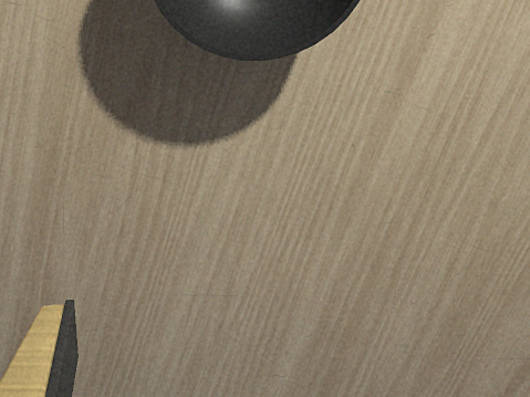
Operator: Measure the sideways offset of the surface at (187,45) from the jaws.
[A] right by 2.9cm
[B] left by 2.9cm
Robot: [B] left by 2.9cm
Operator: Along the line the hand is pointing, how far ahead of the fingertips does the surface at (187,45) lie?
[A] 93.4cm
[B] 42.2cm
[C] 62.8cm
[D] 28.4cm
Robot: [D] 28.4cm
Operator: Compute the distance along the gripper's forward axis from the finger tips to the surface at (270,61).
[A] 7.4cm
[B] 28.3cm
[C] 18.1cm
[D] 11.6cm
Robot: [B] 28.3cm
